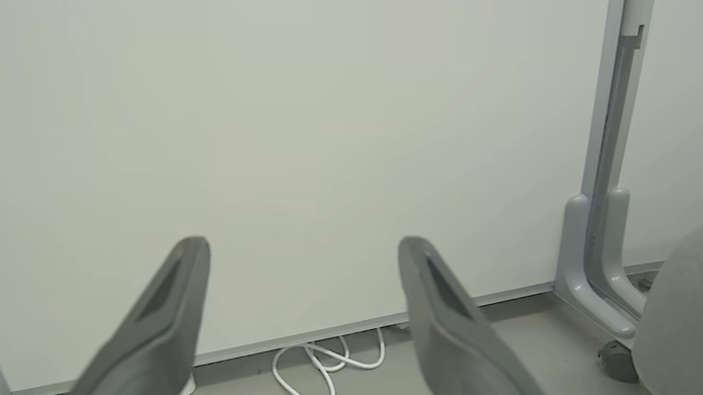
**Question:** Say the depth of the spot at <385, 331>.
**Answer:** 0.916 metres

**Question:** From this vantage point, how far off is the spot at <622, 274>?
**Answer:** 0.908 metres

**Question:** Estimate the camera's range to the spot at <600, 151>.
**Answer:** 0.826 metres

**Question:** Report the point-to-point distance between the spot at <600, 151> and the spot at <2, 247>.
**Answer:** 0.902 metres

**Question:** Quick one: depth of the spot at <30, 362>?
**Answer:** 0.691 metres

